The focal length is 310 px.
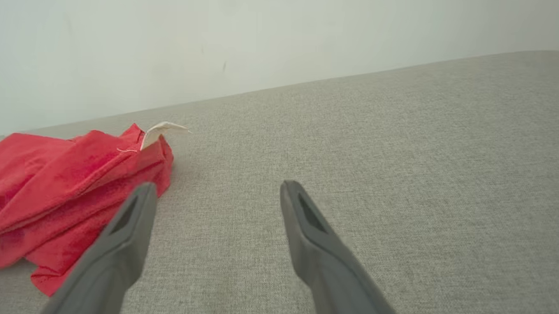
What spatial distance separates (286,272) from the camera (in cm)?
17.7

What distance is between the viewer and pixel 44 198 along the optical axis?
17.5cm

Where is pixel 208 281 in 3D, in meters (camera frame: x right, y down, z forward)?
(-0.041, 0.074, 0.176)

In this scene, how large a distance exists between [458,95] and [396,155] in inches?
4.92

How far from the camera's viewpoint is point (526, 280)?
16.3cm

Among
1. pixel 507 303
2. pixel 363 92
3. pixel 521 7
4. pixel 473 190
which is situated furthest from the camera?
pixel 521 7

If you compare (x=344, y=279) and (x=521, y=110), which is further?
(x=521, y=110)

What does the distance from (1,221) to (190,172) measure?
14.0 cm

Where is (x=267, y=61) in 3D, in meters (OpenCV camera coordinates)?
(-0.023, -0.172, 0.582)

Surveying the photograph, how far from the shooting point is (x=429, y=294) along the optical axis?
6.36 inches

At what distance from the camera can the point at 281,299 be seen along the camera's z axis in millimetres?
165

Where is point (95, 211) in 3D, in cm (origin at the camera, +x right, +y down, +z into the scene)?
(-12.3, 3.6, 19.0)

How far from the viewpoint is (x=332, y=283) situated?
0.241ft

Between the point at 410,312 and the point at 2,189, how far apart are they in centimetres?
25.6

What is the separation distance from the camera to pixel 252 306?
163mm

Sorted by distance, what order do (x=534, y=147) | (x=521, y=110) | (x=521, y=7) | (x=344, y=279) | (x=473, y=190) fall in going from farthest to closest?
1. (x=521, y=7)
2. (x=521, y=110)
3. (x=534, y=147)
4. (x=473, y=190)
5. (x=344, y=279)

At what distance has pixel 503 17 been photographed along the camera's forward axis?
55.1 cm

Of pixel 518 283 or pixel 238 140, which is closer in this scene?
pixel 518 283

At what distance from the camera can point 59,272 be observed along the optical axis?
0.178 metres

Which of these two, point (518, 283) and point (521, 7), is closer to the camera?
point (518, 283)

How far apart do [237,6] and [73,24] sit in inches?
12.24

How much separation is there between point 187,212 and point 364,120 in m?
0.182

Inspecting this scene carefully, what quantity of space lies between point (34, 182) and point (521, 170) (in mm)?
319
